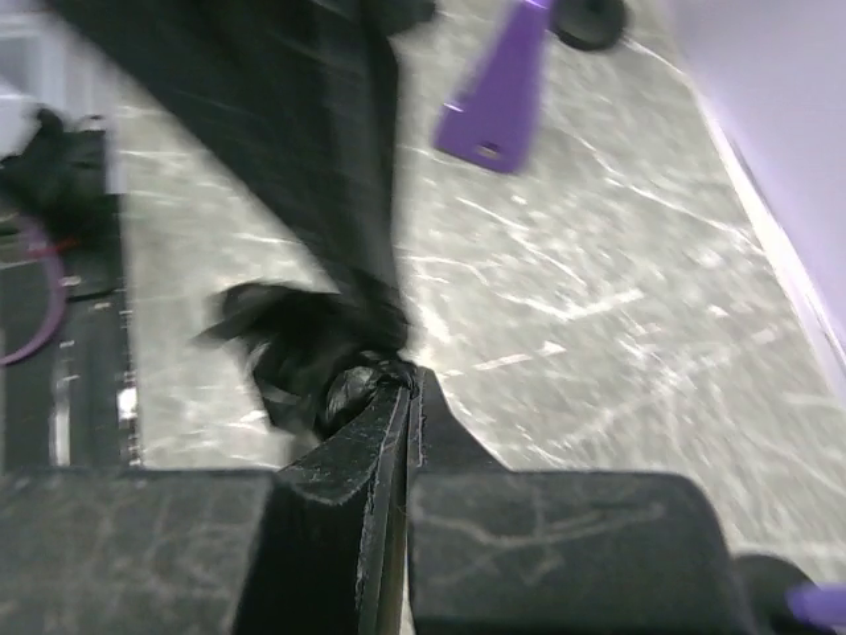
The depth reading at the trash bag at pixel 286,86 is 4 inches.
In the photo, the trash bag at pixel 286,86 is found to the left of the gripper.
